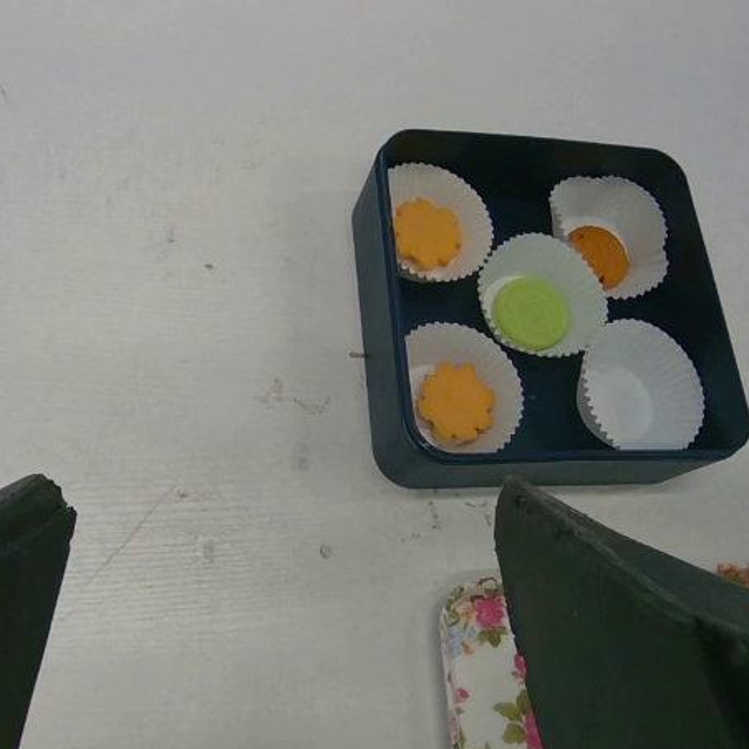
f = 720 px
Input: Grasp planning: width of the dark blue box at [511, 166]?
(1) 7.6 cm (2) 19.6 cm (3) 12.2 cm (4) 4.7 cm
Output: 2
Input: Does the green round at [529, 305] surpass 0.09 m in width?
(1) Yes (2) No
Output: 2
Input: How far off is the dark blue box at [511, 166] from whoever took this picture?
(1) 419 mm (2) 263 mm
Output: 1
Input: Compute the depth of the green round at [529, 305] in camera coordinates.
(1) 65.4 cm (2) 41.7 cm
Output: 2
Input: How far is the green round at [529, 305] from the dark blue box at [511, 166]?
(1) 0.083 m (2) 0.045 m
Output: 1
